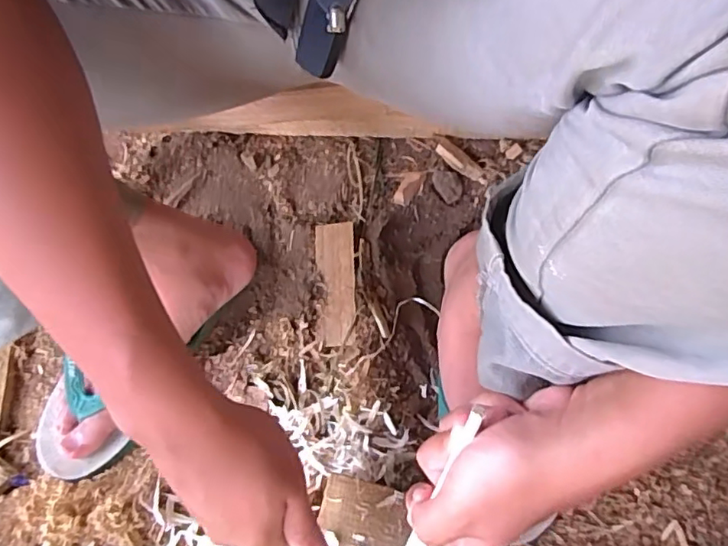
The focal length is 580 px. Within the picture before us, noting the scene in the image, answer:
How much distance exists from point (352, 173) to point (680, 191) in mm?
479

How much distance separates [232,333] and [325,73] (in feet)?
0.935

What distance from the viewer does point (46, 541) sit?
436 mm

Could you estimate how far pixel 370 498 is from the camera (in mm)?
425

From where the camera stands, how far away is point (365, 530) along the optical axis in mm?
415

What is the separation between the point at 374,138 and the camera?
0.623 meters

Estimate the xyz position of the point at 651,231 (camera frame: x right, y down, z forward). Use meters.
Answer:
(0.079, -0.012, 0.164)

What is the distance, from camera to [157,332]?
28.6 cm

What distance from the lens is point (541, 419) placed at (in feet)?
0.917

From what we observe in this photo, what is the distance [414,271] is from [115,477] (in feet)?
1.072

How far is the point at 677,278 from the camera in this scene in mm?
172

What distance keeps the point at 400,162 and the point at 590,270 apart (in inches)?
16.92

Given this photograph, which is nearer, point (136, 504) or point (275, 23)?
point (275, 23)

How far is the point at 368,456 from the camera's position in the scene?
475mm

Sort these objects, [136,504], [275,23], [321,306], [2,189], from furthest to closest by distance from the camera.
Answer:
[321,306]
[136,504]
[275,23]
[2,189]

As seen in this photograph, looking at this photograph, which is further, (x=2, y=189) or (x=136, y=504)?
(x=136, y=504)

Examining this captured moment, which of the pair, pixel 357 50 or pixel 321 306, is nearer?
pixel 357 50

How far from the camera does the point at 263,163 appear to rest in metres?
0.617

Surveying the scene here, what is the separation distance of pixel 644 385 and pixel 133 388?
240 millimetres

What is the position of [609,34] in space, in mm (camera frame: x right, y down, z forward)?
(59, -58, 143)

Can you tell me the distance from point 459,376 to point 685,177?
0.318 meters

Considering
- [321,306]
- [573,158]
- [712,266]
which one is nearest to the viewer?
[712,266]

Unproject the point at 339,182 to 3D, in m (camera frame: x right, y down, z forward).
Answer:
(-0.027, -0.096, 0.611)
